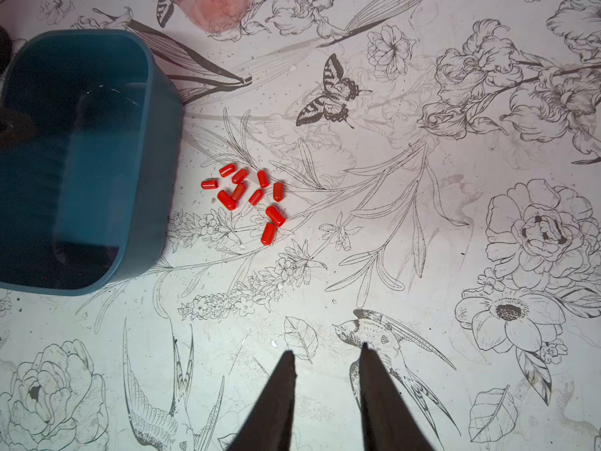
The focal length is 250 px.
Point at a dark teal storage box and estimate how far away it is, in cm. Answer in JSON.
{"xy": [73, 205], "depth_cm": 30.9}
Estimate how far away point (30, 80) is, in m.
0.275
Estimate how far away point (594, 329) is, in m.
0.241
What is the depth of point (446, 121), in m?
0.278
